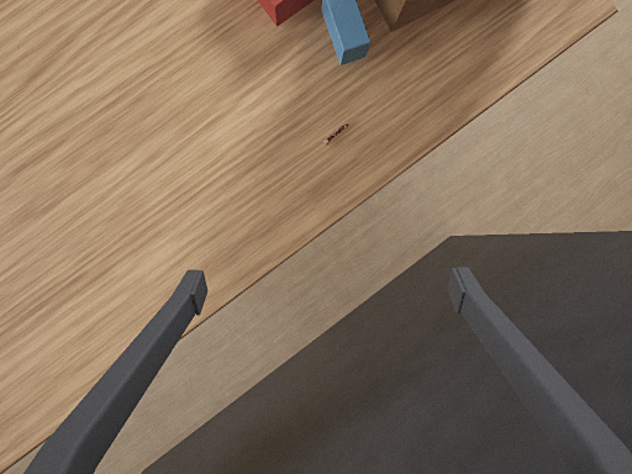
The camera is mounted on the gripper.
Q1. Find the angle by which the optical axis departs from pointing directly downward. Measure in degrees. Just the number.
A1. 3

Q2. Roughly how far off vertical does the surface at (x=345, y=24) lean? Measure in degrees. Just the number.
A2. 90

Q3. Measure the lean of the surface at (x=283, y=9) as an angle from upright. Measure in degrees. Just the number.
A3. 1

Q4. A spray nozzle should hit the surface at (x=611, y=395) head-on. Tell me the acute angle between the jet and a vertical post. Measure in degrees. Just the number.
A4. 90

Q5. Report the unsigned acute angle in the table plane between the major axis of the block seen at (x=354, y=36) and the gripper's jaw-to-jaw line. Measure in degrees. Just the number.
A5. 72

